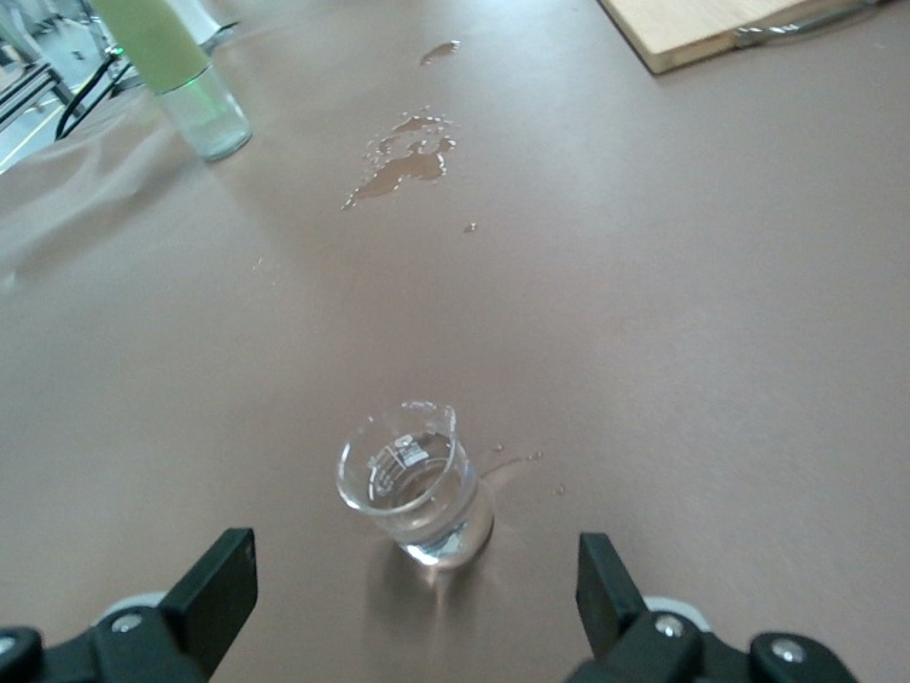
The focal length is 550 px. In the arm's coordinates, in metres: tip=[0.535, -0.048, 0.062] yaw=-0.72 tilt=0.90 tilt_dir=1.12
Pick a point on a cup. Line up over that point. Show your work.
Cup: at (405, 473)
Spot straight below the gripper: (490, 612)
Gap right in the image ≈ -0.029 m
Gap up in the image ≈ 0.056 m
Image right, in the arm's axes = (cos(yaw), sin(yaw)) = (cos(-0.72), sin(-0.72)) = (0.752, -0.659)
Image up, in the arm's axes = (-sin(yaw), cos(yaw)) = (0.659, 0.752)
Move = gap right × image right + gap up × image up = -0.029 × (0.752, -0.659) + 0.056 × (0.659, 0.752) = (0.015, 0.061) m
Goal = tip + move = (0.535, -0.048) + (0.015, 0.061) = (0.550, 0.013) m
Distance to move = √(0.015² + 0.061²) = 0.063 m
Already lined up (within 0.02 m)? 0.063 ≥ 0.02, so no
